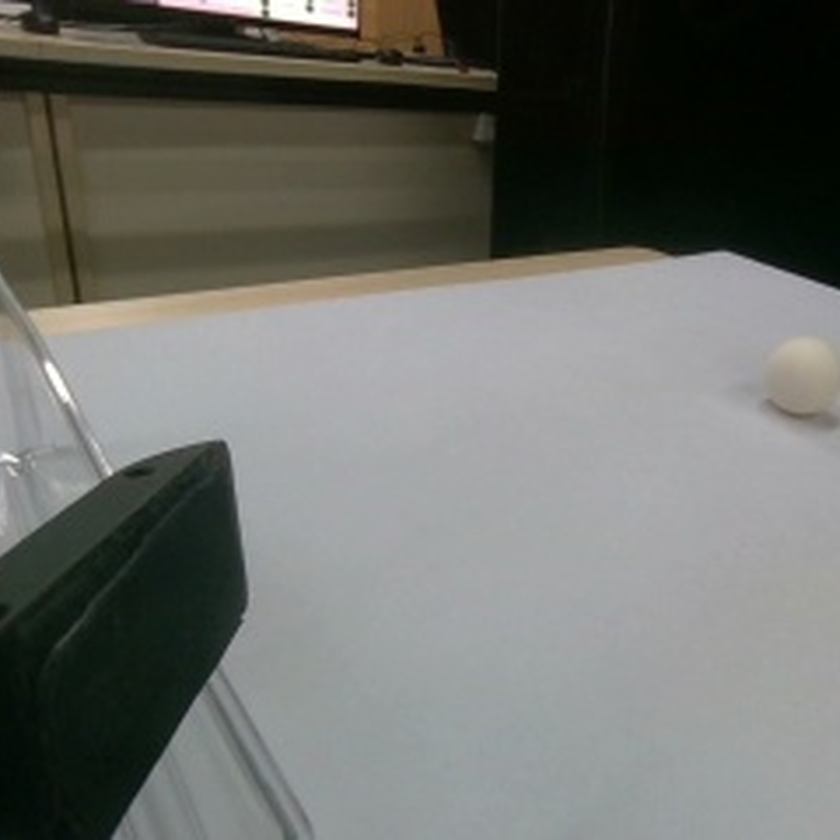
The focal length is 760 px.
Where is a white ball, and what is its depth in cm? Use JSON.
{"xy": [806, 362], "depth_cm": 37.4}
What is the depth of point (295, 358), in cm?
38.5
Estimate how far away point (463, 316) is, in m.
0.466
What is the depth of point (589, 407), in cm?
37.3
